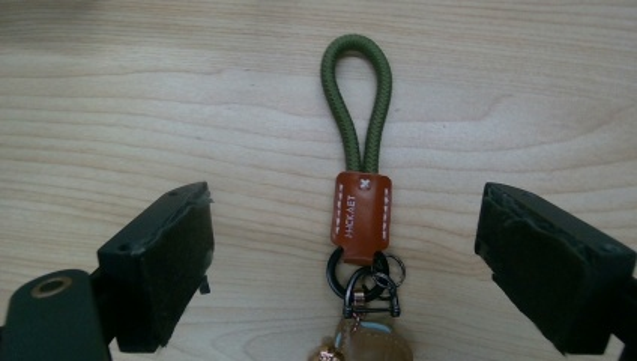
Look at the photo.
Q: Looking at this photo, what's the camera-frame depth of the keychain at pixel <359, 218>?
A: 140 millimeters or so.
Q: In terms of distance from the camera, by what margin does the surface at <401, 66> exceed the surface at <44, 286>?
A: The surface at <401, 66> sits 94 millimeters further back.
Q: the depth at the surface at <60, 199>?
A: It's 162 millimeters away.
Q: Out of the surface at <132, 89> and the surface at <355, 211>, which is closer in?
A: The closer one is the surface at <355, 211>.
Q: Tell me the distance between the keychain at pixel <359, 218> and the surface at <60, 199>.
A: approx 148 millimeters
